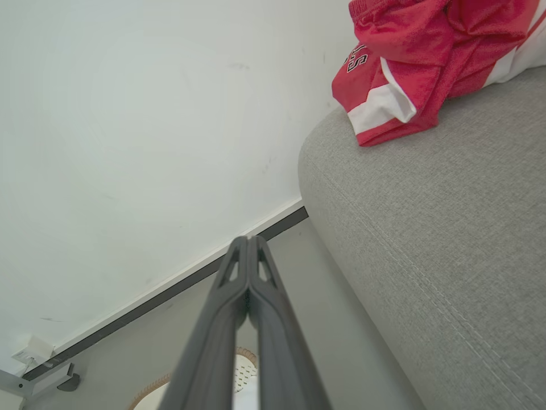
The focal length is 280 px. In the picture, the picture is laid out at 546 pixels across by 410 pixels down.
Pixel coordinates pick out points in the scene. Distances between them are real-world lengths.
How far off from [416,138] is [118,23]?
0.552m

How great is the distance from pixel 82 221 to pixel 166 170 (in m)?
0.263

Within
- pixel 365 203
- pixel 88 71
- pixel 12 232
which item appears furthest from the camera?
pixel 12 232

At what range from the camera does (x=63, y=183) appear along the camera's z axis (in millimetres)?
614

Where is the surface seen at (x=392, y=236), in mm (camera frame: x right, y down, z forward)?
(101, 27, 243)

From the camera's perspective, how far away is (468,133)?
23.8 cm

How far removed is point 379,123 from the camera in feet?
0.941

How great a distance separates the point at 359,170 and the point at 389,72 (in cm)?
9.5

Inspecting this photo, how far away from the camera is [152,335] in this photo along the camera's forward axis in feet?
2.568

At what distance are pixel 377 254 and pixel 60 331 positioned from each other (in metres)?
1.059

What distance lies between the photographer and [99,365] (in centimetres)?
79.1

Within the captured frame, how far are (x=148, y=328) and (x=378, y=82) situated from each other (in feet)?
2.896

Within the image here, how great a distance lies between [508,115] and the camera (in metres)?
0.225

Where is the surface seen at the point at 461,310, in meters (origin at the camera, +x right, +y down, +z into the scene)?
(0.121, 0.068, 0.179)

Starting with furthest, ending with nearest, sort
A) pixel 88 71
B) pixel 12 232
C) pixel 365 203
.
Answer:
1. pixel 12 232
2. pixel 88 71
3. pixel 365 203

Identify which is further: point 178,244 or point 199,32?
point 178,244

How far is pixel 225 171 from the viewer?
697 mm

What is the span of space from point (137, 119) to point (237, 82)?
0.230m

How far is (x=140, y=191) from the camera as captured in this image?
66.9 centimetres

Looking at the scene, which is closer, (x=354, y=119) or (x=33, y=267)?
(x=354, y=119)

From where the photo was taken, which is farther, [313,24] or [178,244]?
[178,244]

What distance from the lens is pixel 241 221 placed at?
0.783m

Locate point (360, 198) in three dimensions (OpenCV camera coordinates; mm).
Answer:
(87, -6, 290)
